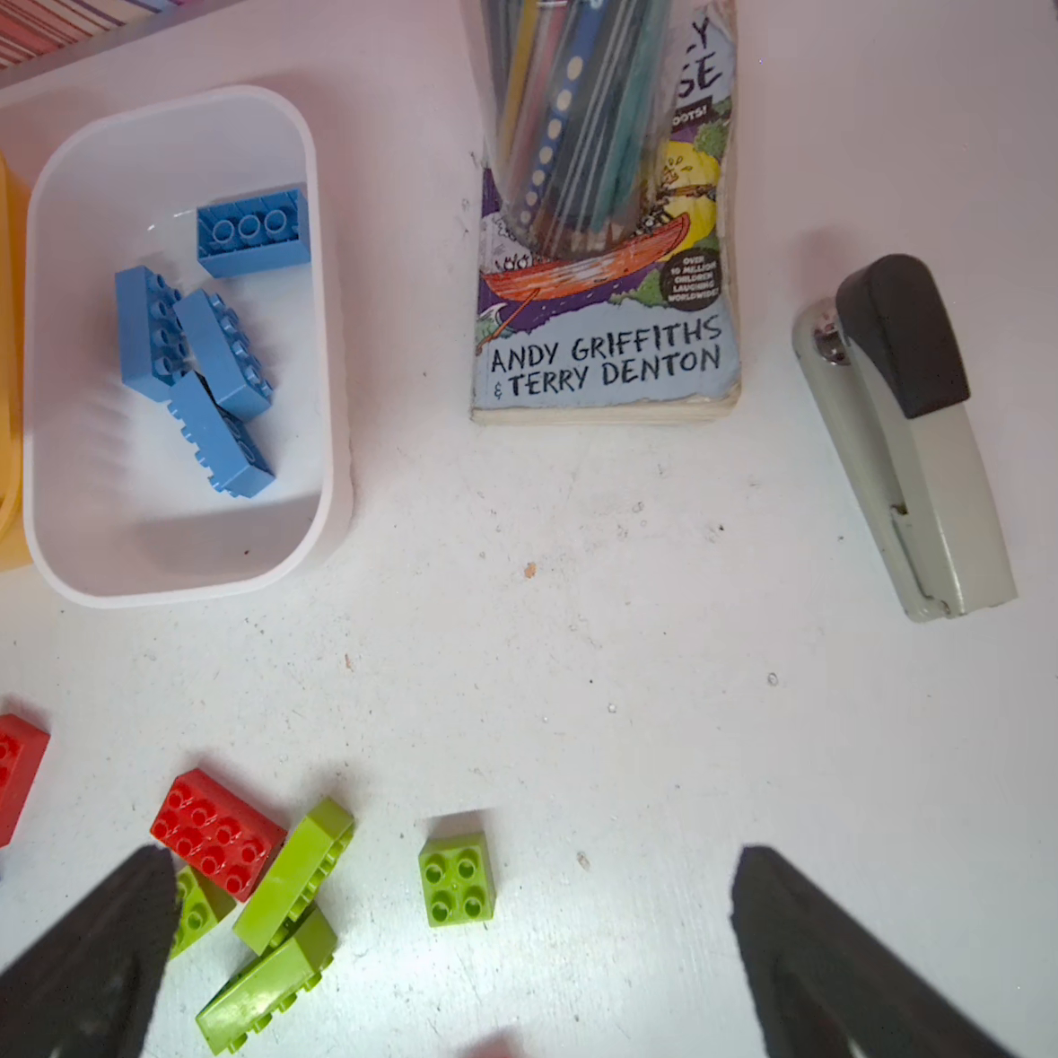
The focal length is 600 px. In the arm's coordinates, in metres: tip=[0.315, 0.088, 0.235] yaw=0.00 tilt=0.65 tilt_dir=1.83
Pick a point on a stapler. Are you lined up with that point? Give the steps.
Stapler: at (914, 447)
Spot straight below the gripper: (525, 712)
Offset right in the image ≈ 0.168 m
Offset up in the image ≈ 0.108 m
Image right, in the arm's axes = (cos(yaw), sin(yaw)) = (cos(0.00), sin(0.00)) = (1.000, 0.000)
Image up, in the arm's axes = (-sin(yaw), cos(yaw)) = (0.000, 1.000)
Move = offset right * image right + offset up * image up = 0.168 * (1.000, 0.000) + 0.108 * (0.000, 1.000) = (0.168, 0.108) m
Target = tip + move = (0.315, 0.088) + (0.168, 0.108) = (0.483, 0.196) m
Length of the move = sqrt(0.168^2 + 0.108^2) = 0.200 m
Lined up (within 0.02 m)? 0.200 >= 0.02, so no
